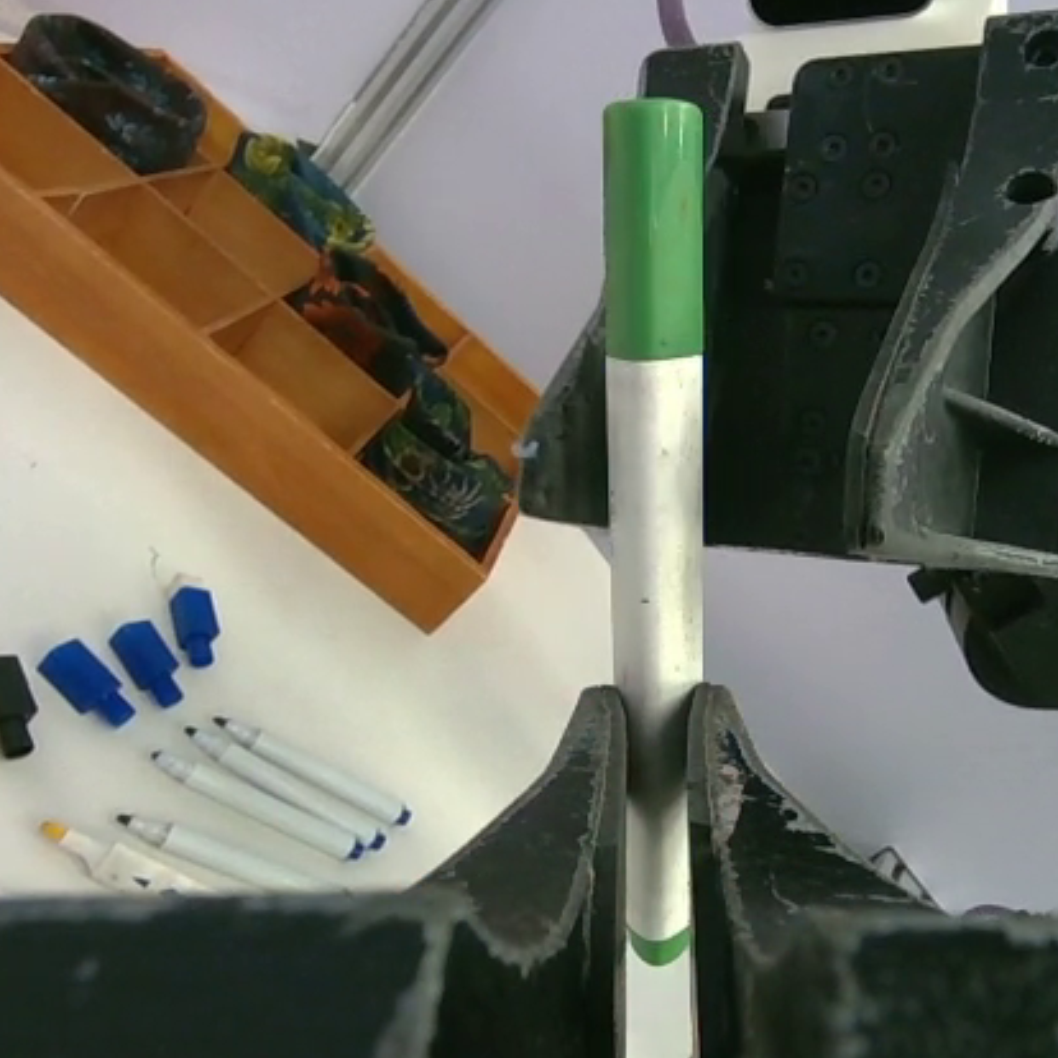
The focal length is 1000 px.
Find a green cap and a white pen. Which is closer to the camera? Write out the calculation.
Green cap: pixel (652, 136), depth ~ 11.6 cm
White pen: pixel (210, 780), depth ~ 35.4 cm
Compare the depths: 11.6 < 35.4
Answer: green cap
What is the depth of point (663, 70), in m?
0.194
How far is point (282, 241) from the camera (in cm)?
58.7
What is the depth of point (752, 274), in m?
0.186
